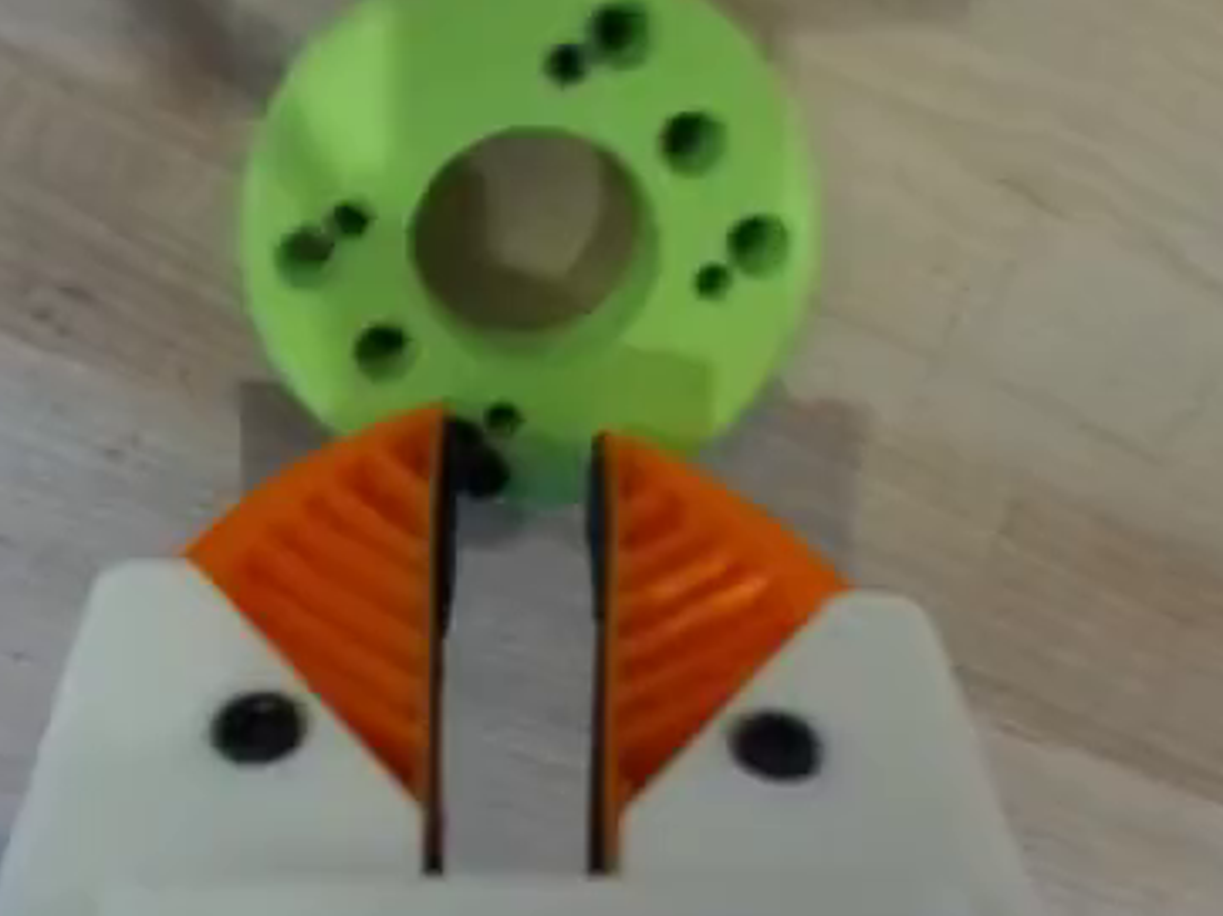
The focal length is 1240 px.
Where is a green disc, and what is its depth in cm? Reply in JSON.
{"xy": [525, 35], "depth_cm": 18.1}
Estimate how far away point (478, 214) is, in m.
0.203
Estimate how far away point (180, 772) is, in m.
0.133
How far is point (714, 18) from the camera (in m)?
0.182
